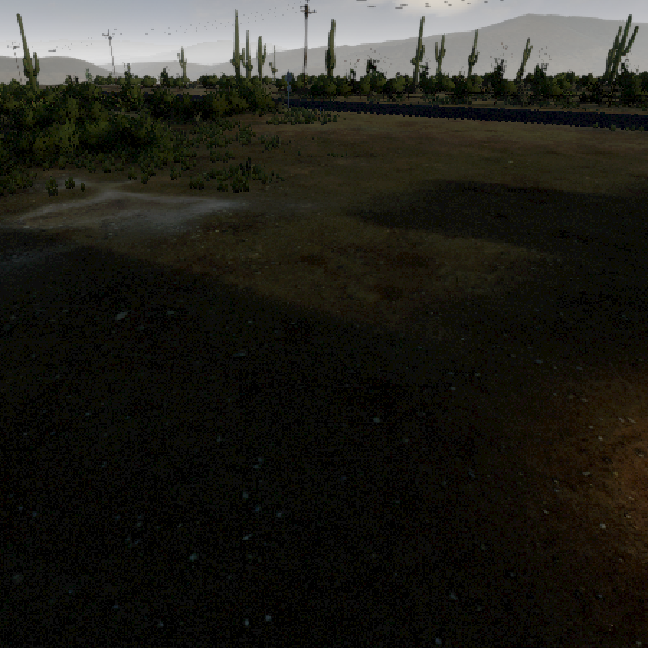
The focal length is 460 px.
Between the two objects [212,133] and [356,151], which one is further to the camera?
[212,133]

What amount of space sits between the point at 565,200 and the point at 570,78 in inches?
2662

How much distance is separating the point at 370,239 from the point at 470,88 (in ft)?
134

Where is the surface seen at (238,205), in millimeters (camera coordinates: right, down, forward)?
(-2286, -3152, 11868)

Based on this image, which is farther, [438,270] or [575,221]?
[575,221]

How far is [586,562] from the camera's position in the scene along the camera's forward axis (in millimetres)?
3401

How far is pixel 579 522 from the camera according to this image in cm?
370

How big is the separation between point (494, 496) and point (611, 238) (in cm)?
803

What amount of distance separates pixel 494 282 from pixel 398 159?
1138cm

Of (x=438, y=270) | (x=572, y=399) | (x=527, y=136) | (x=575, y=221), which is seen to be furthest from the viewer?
(x=527, y=136)

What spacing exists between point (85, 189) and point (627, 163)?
1798cm

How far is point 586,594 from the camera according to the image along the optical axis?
319 cm

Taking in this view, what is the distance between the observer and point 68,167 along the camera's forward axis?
16948 mm

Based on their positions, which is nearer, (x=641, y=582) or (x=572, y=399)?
(x=641, y=582)

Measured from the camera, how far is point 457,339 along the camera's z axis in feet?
20.1

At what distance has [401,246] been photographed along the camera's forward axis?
9.11m

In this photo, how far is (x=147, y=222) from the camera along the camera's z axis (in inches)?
419

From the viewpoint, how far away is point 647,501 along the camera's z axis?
12.8ft

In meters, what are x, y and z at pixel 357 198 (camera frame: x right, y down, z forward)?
(0.88, -3.45, 12.58)

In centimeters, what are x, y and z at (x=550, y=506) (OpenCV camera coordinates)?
(172, 139, 382)

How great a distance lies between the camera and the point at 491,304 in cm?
710

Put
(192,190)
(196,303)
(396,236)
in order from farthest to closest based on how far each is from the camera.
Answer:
(192,190) → (396,236) → (196,303)

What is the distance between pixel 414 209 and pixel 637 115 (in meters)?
25.7
